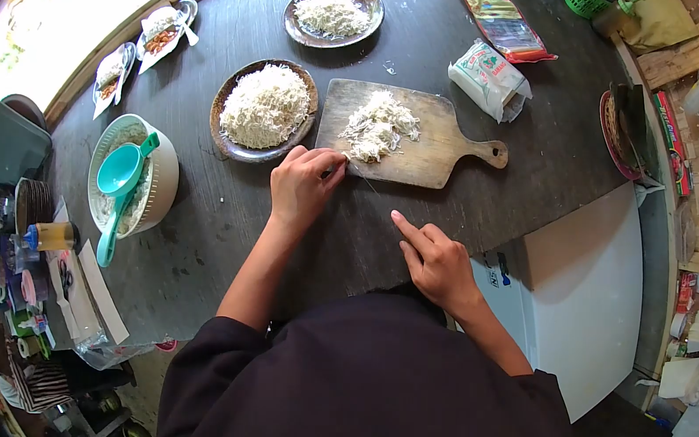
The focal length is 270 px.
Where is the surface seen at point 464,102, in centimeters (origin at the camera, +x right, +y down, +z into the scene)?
(20.2, -20.6, 41.5)

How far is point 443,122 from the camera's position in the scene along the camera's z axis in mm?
402

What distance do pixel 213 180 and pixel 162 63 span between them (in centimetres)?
35.0

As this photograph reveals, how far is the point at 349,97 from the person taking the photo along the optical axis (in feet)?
1.321

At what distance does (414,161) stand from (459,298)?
0.704 ft

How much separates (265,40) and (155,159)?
302 millimetres

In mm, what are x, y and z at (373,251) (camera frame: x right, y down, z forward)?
(38, 52, 419)

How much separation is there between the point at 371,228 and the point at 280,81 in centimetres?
27.8

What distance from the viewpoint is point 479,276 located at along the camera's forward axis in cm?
77.8

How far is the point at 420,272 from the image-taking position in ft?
1.121

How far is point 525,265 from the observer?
50.7 cm

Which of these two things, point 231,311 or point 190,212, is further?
point 190,212

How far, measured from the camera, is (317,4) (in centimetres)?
37.9

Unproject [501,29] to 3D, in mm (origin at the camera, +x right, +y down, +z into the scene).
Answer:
(321, -410, 404)

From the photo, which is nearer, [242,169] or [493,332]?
[493,332]

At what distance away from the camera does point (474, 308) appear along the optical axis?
0.321 metres

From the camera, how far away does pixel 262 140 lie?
0.399 metres

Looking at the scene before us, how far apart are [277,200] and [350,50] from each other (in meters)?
0.297

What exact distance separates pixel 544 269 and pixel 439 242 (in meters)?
0.384

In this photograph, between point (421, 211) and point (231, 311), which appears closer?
point (231, 311)

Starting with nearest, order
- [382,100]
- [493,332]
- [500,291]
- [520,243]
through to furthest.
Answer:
[493,332], [382,100], [520,243], [500,291]

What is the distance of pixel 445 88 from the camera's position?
414 millimetres

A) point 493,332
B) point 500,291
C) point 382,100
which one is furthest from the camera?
point 500,291
